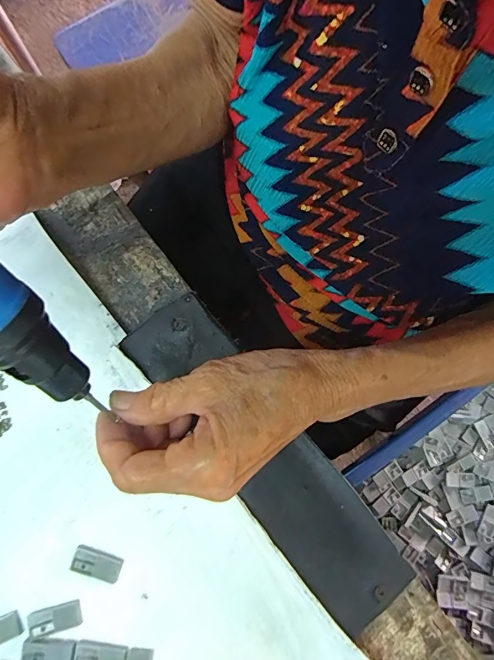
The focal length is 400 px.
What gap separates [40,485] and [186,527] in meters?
0.093

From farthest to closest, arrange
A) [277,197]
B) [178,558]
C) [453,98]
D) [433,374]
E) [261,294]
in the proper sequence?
[261,294], [277,197], [178,558], [433,374], [453,98]

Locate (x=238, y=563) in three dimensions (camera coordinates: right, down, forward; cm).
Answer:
(-0.5, 13.3, 22.6)

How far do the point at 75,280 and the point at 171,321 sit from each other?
0.073 meters

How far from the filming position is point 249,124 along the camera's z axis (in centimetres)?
24.7

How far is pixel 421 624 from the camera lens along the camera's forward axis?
0.223 metres

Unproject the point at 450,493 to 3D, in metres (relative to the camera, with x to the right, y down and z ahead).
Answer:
(0.197, 0.158, 0.384)

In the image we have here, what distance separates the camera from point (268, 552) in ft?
0.717

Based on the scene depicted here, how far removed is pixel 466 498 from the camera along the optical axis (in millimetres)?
382

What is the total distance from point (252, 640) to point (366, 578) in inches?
2.89

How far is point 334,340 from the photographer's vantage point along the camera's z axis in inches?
12.91

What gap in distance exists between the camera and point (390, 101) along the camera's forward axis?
0.198 meters

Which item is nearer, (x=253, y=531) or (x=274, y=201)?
(x=253, y=531)

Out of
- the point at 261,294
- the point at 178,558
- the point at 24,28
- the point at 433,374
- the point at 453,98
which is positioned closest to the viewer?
the point at 453,98

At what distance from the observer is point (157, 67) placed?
215 mm

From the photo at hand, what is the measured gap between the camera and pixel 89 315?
255 mm

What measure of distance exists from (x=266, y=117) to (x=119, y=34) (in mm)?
996

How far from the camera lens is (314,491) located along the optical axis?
229 mm

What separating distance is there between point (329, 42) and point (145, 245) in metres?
0.159

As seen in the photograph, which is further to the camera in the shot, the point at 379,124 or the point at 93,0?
the point at 93,0

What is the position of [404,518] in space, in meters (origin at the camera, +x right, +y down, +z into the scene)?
(0.150, 0.179, 0.377)

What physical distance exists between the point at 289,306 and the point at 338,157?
132 millimetres

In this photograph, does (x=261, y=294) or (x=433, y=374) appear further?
(x=261, y=294)
